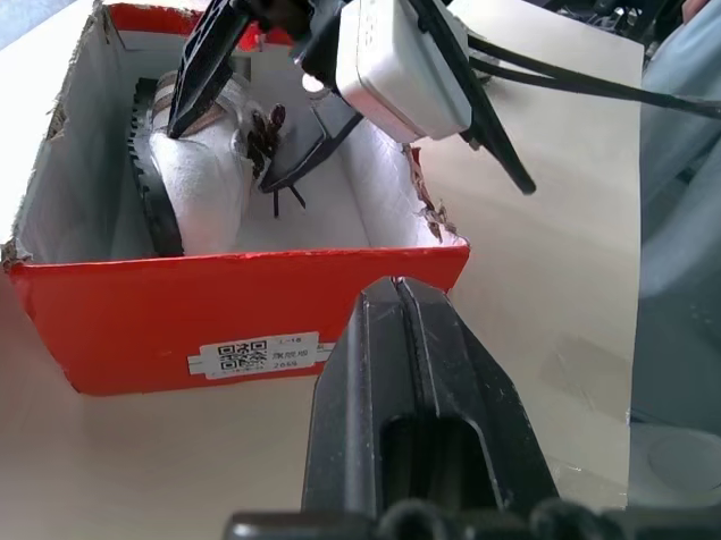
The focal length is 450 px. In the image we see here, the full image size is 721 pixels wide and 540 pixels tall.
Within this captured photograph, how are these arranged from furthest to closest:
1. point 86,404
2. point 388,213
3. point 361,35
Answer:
point 388,213 → point 86,404 → point 361,35

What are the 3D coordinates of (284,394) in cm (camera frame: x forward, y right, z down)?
(17.7, -3.0, 5.0)

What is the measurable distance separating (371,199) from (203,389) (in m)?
0.120

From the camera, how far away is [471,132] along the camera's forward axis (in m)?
0.158

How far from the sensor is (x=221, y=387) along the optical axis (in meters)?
0.173

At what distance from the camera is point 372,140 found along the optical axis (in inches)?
8.69

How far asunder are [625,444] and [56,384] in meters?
0.242

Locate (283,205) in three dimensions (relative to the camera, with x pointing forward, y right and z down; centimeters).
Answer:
(24.3, -4.2, -3.5)

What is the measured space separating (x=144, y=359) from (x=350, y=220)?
0.132m

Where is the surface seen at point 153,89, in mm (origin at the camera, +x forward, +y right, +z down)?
(219, -103, -90)

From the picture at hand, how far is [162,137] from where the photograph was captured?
0.625 feet

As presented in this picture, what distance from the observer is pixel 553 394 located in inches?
8.35

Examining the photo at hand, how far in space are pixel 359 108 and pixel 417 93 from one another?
0.74 inches

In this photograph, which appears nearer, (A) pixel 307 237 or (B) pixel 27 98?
(B) pixel 27 98

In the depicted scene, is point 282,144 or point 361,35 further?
point 282,144

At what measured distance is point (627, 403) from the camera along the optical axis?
8.61 inches

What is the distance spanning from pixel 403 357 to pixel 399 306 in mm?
12

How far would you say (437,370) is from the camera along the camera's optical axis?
61mm

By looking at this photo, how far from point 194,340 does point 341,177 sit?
152 mm

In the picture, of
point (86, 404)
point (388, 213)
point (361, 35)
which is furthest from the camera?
point (388, 213)

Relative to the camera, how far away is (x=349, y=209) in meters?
0.252

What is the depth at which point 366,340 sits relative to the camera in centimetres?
6.5
